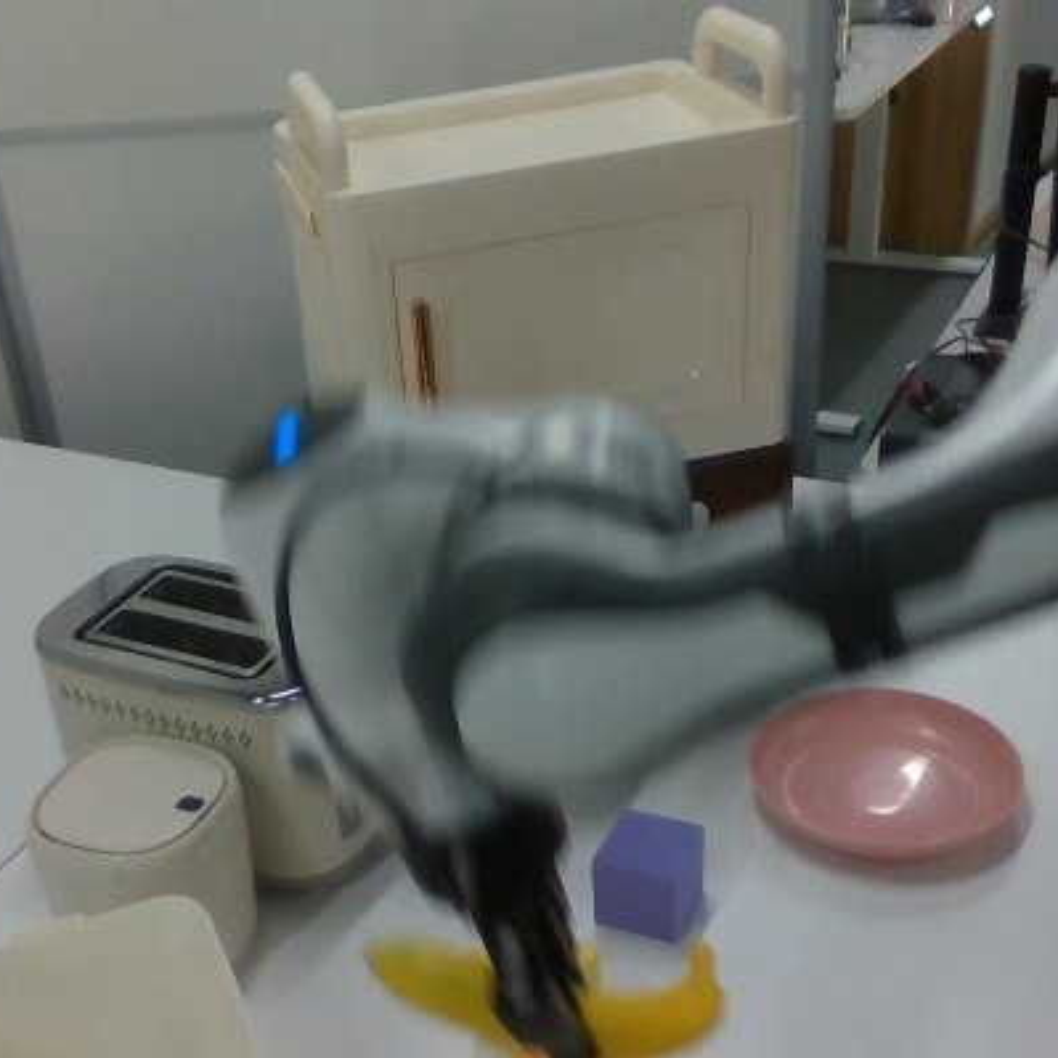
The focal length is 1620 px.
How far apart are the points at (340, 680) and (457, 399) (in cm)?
11.8
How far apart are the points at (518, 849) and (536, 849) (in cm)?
1.1
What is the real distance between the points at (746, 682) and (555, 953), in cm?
25.2
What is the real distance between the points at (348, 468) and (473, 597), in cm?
9.4
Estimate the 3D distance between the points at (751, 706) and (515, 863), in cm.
19.0
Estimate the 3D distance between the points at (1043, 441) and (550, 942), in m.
0.339
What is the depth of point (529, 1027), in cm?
71.2
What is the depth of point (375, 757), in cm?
65.2
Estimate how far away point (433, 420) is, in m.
0.600
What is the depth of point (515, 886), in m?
0.697
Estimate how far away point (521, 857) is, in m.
0.692
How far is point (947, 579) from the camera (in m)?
0.504
